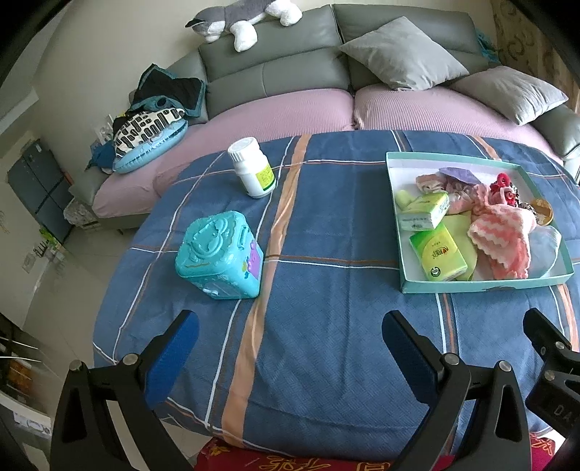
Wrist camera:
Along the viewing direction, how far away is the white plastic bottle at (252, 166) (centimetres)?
Roughly 33 centimetres.
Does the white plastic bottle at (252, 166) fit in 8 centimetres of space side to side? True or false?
true
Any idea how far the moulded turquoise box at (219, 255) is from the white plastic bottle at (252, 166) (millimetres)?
Around 189 millimetres, point to point.
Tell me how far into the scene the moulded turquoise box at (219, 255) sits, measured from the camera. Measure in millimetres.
It's about 206 millimetres away.
